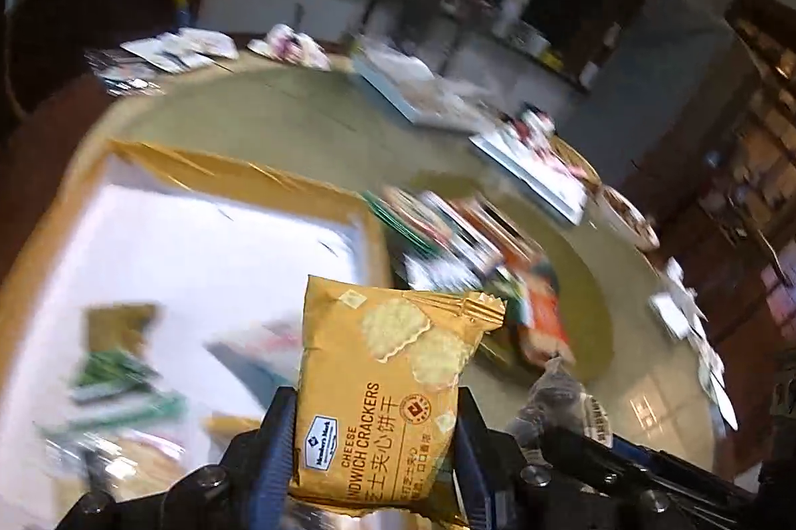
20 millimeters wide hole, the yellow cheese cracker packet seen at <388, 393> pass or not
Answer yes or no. No.
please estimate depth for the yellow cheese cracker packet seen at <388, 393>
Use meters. Roughly 0.107 meters from the viewpoint.
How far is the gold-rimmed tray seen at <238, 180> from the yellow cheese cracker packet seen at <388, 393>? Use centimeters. Estimated: 25.6 centimeters.
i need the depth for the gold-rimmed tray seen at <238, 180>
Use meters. 0.307 meters, roughly.
